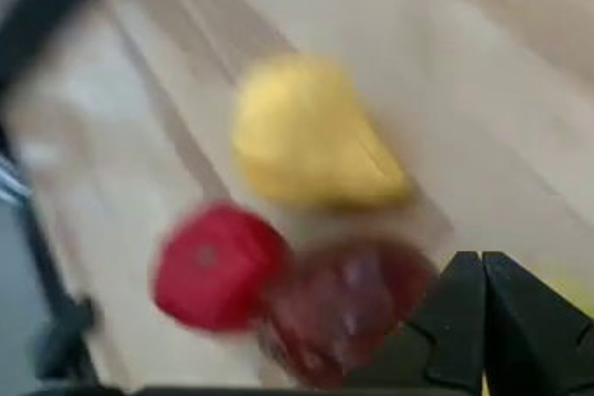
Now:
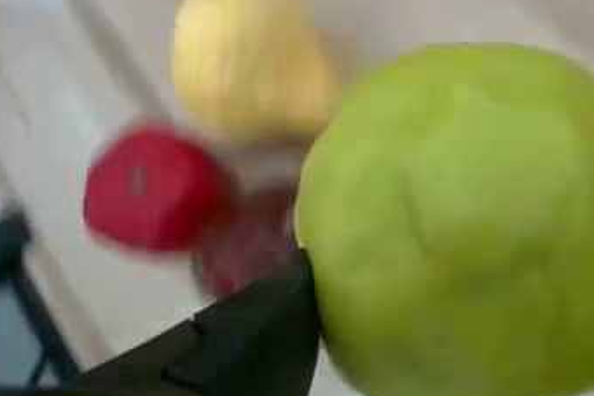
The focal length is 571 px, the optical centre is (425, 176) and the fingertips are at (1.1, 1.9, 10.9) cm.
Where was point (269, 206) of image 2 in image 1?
[329, 261]
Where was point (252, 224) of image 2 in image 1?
[313, 279]
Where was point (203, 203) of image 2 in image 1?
[264, 269]
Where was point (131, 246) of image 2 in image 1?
[197, 320]
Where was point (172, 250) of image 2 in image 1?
[237, 322]
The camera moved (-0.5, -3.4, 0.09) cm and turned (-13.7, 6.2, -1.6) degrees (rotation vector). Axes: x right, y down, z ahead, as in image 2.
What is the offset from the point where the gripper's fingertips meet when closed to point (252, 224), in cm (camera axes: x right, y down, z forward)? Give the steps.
Match in image 1: (313, 279)
Lens distortion: small
Without the rotation = (313, 279) rotated by (13.7, -6.2, 1.6) degrees = (248, 138)
Disparity in y = 138 - 224 = -86 px
Pixels from centre = 138 - 176 = -38 px
Depth = (focal length * move down - pixels from centre * move ahead) / disparity = (571 * (-3.4) - (-38) * 0.09) / (-86) = (-1941.4 - (-3.42)) / (-86) = -1937.98 / (-86) = 22.5 cm
Right of the camera = (x - centre x) * depth / focal length = (252 - 425) * 22.5 / 571 = -6.8 cm
Down from the camera = (y - centre y) * depth / focal length = (224 - 176) * 22.5 / 571 = 1.9 cm
Offset = (right, down, depth) - fingertips = (-6.8, 1.9, 22.5) - (1.1, 1.9, 10.9) = (-7.9, 0.0, 11.6) cm
Is that point where the fingertips would close? no
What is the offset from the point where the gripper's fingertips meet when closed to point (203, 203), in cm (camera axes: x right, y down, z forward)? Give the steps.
Match in image 1: (264, 269)
Lens distortion: small
Without the rotation = (264, 269) rotated by (13.7, -6.2, 1.6) degrees = (196, 127)
Disparity in y = 127 - 203 = -76 px
Pixels from centre = 127 - 176 = -49 px
Depth = (focal length * move down - pixels from centre * move ahead) / disparity = (571 * (-3.4) - (-49) * 0.09) / (-76) = (-1941.4 - (-4.41)) / (-76) = -1936.99 / (-76) = 25.5 cm
Right of the camera = (x - centre x) * depth / focal length = (203 - 425) * 25.5 / 571 = -9.9 cm
Down from the camera = (y - centre y) * depth / focal length = (203 - 176) * 25.5 / 571 = 1.2 cm
Offset = (right, down, depth) - fingertips = (-9.9, 1.2, 25.5) - (1.1, 1.9, 10.9) = (-11.0, -0.7, 14.6) cm
Is that point where the fingertips would close? no
